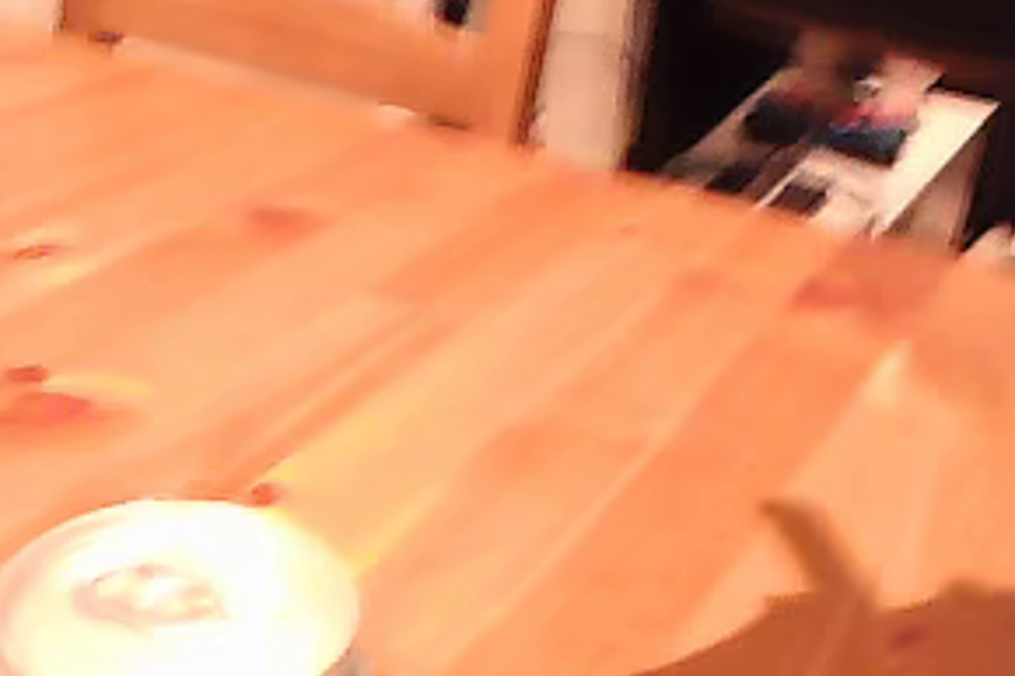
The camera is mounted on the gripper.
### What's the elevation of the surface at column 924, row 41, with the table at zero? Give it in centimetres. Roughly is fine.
17 cm

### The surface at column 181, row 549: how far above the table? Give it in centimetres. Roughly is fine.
11 cm

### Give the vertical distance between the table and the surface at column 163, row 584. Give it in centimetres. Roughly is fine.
11 cm

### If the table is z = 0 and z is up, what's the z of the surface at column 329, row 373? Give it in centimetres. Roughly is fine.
0 cm

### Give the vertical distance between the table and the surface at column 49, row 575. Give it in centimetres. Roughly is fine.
11 cm

